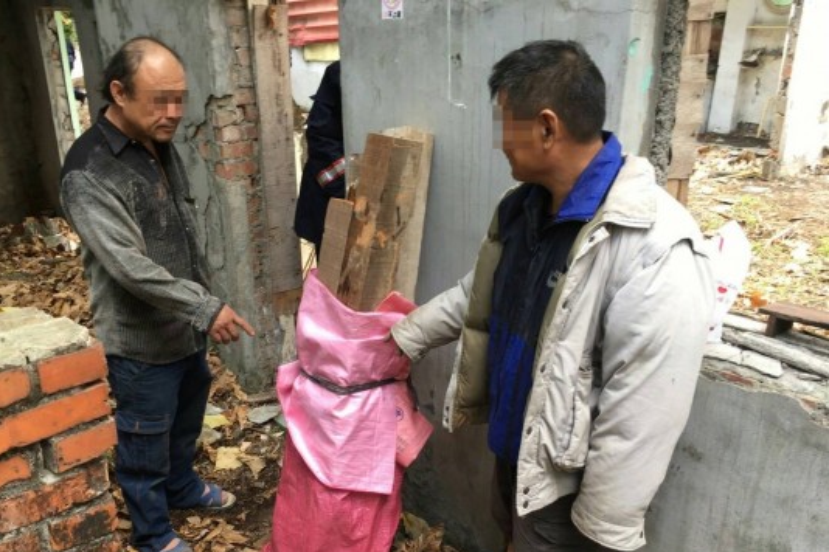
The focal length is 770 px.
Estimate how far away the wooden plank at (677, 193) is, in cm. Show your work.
Edges: (685, 177), (685, 205)
True size ≈ 9.2 cm
Apparent size = 205 - 177 = 28 px
Depth = focal length * true size / apparent size = 770 * 9.2 / 28 = 253.0 cm
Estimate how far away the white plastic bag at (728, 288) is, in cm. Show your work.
Edges: (719, 228), (720, 341)
True size ≈ 34.6 cm
Apparent size = sqrt((720 - 719)^2 + (341 - 228)^2) = 113 px
Depth = focal length * true size / apparent size = 770 * 34.6 / 113 = 235.8 cm
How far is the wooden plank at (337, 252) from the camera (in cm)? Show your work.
Edges: (346, 198), (329, 289)
True size ≈ 35.7 cm
Apparent size = sqrt((346 - 329)^2 + (289 - 198)^2) = 93 px
Depth = focal length * true size / apparent size = 770 * 35.7 / 93 = 295.6 cm
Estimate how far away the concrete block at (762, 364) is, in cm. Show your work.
Edges: (741, 357), (783, 372)
True size ≈ 13.2 cm
Apparent size = sqrt((783 - 741)^2 + (372 - 357)^2) = 45 px
Depth = focal length * true size / apparent size = 770 * 13.2 / 45 = 225.9 cm
